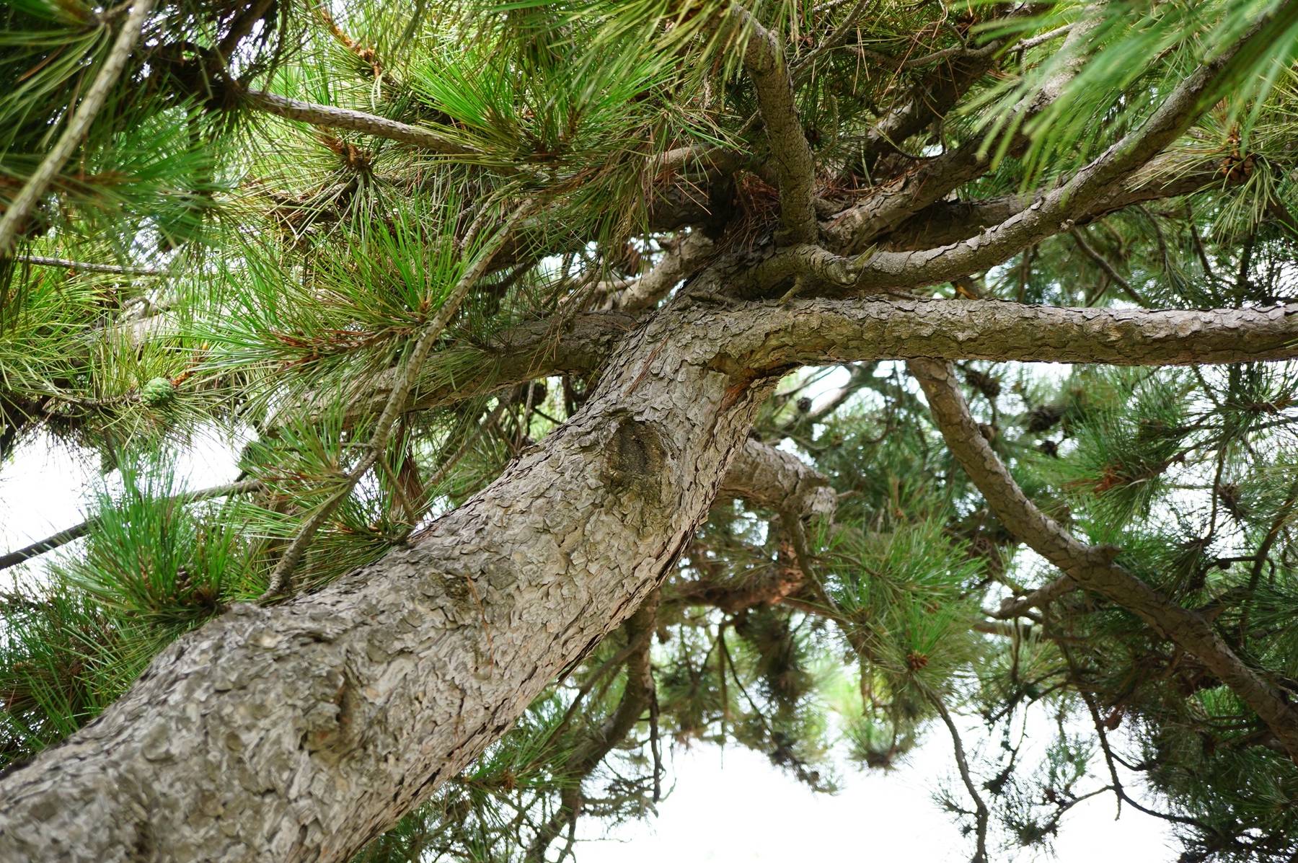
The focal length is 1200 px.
Input: the knot on trunk located at column 635, row 458 how wide
(A) 0.15m
(B) 0.10m
Output: B
Input: Determine the physical width of the bare branch located at column 356, row 123.
(A) 0.03m
(B) 0.06m
Output: A
Input: distance from camera to the knot on trunk located at column 635, row 458?
(A) 7.10m
(B) 1.91m
(C) 13.69m
(D) 3.68m
Output: B
Input: The knot on trunk located at column 635, row 458 to the small twig located at column 84, row 265, how far?
(A) 0.90m
(B) 0.56m
Output: A
